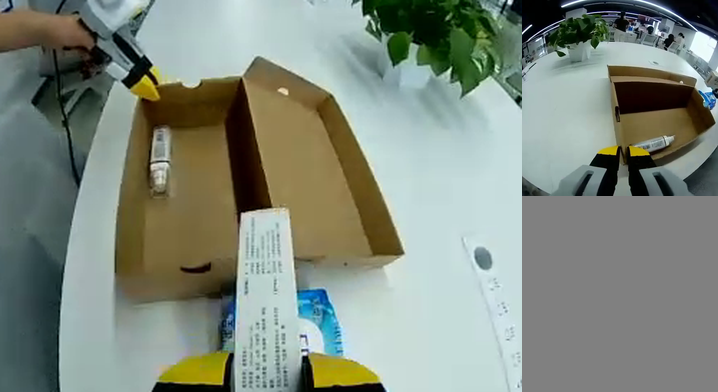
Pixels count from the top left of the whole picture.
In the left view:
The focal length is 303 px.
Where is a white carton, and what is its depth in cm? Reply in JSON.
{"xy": [268, 314], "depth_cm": 11.9}
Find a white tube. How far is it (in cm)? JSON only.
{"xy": [159, 160], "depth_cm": 38.9}
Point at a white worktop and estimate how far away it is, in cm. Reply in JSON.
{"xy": [455, 170], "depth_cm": 47.8}
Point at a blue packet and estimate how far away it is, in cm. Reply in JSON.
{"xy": [315, 321], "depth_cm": 28.8}
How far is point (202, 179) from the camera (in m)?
0.413
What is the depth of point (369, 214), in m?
0.377
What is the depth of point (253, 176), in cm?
36.5
